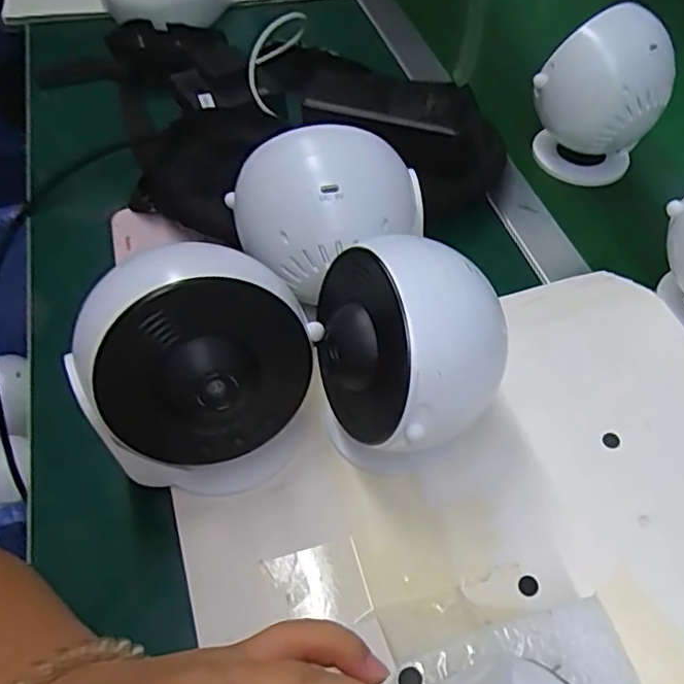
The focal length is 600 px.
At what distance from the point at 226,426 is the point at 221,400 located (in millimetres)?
21

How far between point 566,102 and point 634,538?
0.337 meters

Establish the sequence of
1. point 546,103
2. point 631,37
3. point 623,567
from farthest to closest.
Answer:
1. point 546,103
2. point 631,37
3. point 623,567

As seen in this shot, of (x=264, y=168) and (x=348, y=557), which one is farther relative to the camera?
(x=264, y=168)

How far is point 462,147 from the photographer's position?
18.58 inches

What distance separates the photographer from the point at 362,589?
0.297 m

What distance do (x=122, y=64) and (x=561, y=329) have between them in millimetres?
494

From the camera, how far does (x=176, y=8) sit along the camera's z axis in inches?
25.98

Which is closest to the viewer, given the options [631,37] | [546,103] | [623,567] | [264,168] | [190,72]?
[623,567]

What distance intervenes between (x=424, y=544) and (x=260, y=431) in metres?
0.105

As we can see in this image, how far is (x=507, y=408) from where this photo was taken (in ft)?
1.162

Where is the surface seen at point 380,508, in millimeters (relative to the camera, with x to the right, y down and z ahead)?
(22, 93, 325)

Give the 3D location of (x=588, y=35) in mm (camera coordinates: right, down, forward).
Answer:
(183, -223, 442)

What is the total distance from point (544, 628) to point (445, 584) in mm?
60

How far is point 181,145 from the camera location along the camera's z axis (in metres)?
0.511

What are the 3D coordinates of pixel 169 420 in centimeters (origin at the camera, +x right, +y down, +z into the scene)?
(-7.8, 3.8, 29.3)

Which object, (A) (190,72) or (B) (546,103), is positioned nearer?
(B) (546,103)

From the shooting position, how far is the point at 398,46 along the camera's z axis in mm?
773

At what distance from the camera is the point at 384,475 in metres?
0.338

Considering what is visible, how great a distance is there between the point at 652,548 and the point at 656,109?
0.337 metres

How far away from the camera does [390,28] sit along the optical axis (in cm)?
76.5

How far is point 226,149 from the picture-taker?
1.615 ft

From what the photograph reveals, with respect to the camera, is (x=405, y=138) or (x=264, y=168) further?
(x=405, y=138)
